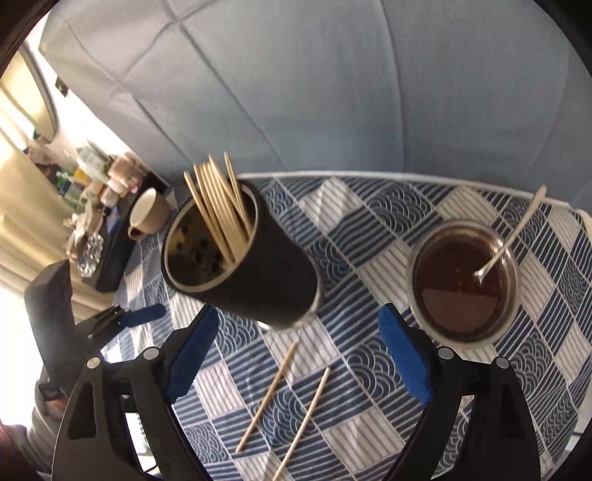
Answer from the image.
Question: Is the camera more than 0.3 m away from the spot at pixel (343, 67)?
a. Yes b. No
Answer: b

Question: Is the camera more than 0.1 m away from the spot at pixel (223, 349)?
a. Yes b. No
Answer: a

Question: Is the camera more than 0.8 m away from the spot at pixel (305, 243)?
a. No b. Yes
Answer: a

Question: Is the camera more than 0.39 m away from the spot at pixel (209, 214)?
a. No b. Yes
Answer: a

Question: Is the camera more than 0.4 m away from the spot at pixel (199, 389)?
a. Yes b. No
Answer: b

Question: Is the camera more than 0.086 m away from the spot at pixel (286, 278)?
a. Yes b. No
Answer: a

